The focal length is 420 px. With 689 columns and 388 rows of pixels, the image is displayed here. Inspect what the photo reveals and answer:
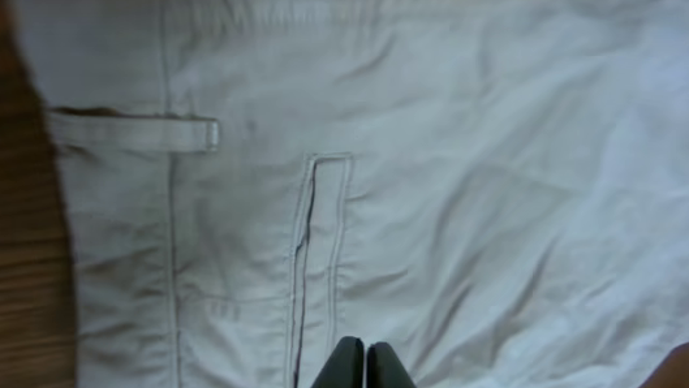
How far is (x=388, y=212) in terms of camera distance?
0.749ft

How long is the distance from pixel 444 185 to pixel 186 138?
5.23 inches

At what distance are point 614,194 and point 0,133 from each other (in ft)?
1.096

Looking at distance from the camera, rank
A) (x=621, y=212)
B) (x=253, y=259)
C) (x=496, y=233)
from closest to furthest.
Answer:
(x=253, y=259) → (x=496, y=233) → (x=621, y=212)

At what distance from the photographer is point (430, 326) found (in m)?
0.266

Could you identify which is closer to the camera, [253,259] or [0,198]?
[0,198]

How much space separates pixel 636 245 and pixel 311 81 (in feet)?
0.914

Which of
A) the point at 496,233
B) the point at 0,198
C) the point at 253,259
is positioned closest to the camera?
the point at 0,198

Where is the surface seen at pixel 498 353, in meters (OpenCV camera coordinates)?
(0.111, 0.115, 0.294)

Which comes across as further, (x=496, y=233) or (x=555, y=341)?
(x=555, y=341)

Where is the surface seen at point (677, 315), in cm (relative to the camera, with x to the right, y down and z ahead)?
(30.4, 11.1, 36.1)

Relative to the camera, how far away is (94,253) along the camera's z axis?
0.189 m

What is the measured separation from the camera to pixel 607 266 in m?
0.305

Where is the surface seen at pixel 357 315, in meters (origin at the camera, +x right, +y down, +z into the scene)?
(0.008, 0.072, 0.246)

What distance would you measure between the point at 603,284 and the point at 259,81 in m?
0.290

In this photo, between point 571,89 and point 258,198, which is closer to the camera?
point 258,198

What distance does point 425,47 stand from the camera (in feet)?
0.653

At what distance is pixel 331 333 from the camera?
0.244 m

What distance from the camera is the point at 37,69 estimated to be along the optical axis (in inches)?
6.22

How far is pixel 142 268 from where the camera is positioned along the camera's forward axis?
0.649 feet

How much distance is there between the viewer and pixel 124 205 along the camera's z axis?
0.185 m

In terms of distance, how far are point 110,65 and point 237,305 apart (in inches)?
4.89

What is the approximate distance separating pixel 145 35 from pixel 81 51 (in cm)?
2.3
